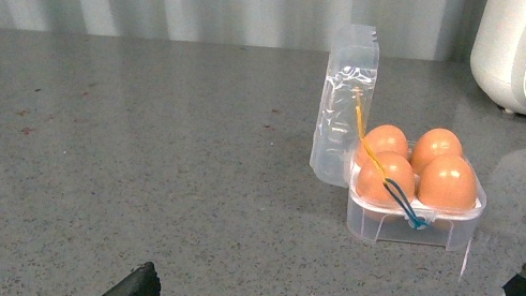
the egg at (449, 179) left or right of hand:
right
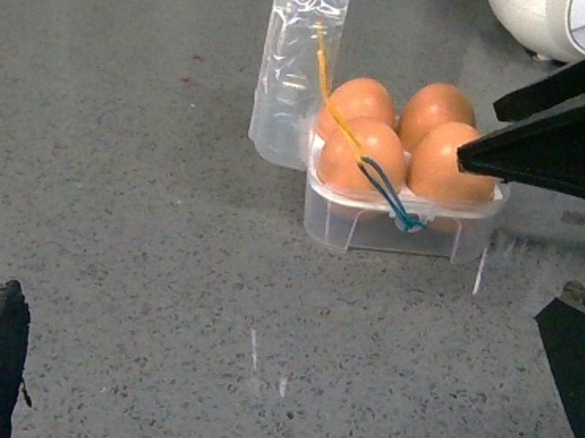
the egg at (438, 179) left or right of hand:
right
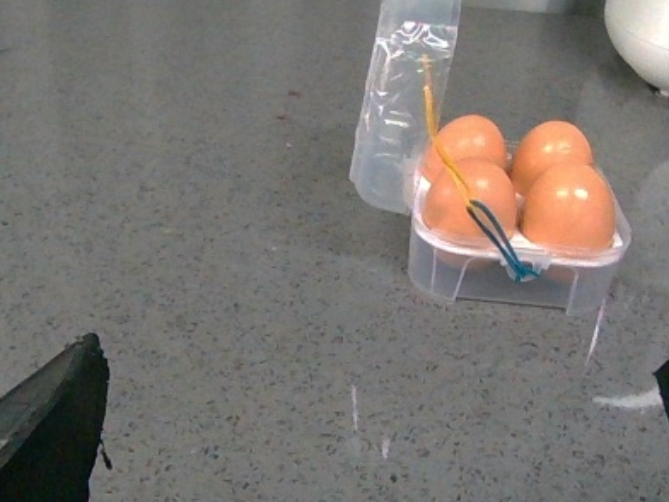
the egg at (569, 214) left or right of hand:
right
